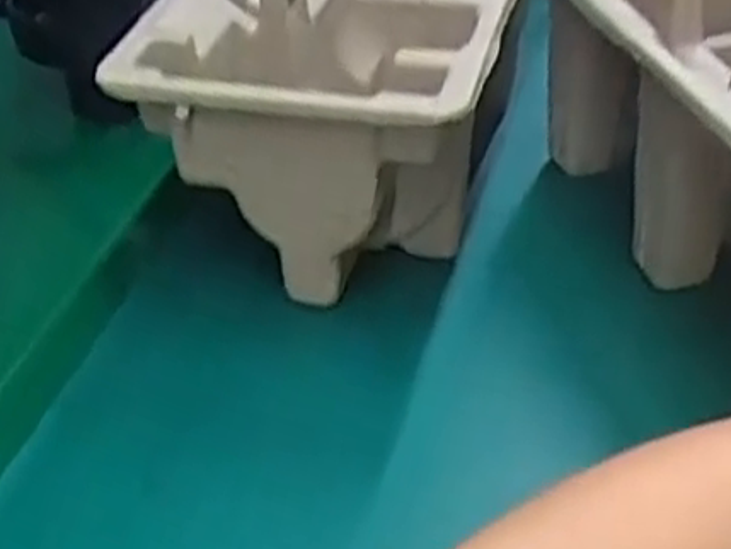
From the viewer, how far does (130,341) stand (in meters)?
0.47

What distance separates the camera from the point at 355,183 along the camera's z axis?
0.45 m

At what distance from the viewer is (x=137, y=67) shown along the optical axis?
0.44 meters

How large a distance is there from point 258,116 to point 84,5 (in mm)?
222

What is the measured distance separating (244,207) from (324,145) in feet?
0.17

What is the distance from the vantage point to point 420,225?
1.681 feet

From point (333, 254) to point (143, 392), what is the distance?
9.7 centimetres

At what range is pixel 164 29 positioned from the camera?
1.509ft

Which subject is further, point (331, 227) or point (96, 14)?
point (96, 14)

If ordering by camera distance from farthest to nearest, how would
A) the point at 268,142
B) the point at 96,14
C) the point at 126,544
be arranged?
1. the point at 96,14
2. the point at 126,544
3. the point at 268,142

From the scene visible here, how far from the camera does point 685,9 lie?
490mm

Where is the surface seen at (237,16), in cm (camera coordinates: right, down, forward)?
(-5.5, -11.1, 50.2)

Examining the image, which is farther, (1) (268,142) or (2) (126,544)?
(2) (126,544)

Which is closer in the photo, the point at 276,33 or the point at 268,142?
the point at 268,142

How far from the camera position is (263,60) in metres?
0.51

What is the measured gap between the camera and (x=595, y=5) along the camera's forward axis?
466mm

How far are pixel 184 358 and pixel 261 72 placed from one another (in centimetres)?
13.0

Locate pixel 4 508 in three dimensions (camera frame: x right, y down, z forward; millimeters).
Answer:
(-150, 98, 470)

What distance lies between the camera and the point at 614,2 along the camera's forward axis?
0.47m

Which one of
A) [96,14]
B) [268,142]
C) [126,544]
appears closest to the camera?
[268,142]

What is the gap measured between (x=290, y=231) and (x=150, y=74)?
8.4 cm

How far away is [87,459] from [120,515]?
0.090ft

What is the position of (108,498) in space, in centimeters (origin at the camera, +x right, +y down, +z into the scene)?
(-10.8, 9.4, 47.7)
